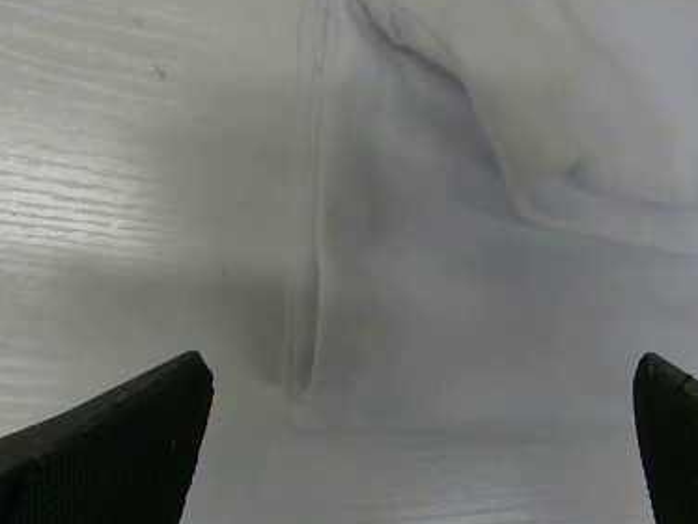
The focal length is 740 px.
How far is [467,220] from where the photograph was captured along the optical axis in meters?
0.207

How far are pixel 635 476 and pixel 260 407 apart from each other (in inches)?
4.78

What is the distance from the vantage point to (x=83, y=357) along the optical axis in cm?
19.1

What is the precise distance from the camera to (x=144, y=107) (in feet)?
0.622

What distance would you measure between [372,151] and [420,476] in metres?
0.094

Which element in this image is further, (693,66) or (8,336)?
(693,66)

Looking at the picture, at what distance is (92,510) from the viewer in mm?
104

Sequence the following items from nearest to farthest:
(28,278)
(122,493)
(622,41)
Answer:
(122,493), (28,278), (622,41)

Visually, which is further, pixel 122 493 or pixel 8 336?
pixel 8 336

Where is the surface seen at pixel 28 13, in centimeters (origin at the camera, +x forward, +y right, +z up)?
(18.4, -7.4, 5.8)

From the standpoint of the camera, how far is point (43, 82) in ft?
0.607

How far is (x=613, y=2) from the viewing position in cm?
21.0

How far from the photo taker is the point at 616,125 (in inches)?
8.13

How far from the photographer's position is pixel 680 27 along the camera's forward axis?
21.5 cm

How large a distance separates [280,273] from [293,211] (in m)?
0.017

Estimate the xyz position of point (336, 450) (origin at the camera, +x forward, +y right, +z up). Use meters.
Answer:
(0.205, -0.003, -0.053)

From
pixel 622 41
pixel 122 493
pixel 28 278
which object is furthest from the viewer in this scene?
pixel 622 41

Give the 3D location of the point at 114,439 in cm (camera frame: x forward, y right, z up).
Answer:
(11.0, -3.4, -2.6)

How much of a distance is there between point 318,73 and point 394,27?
0.024 m

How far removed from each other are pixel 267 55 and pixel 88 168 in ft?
0.172

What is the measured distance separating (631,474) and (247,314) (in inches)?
5.17

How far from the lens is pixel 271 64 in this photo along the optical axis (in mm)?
194
